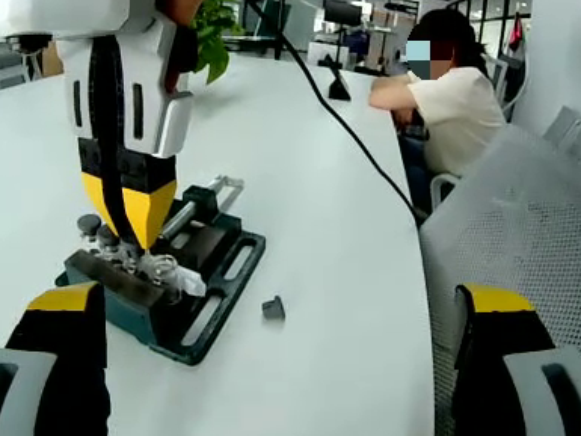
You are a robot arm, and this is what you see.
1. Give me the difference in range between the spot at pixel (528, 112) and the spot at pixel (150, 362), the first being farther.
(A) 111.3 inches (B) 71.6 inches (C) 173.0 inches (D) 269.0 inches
(B) 71.6 inches
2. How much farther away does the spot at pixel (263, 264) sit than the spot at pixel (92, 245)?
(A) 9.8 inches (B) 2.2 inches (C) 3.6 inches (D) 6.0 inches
(C) 3.6 inches
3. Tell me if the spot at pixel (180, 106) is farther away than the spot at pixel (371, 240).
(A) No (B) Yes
(A) No
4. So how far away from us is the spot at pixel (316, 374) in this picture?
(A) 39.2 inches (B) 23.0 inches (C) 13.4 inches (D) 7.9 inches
(D) 7.9 inches
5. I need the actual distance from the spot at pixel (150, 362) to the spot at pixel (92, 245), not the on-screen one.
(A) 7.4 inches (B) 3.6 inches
(B) 3.6 inches
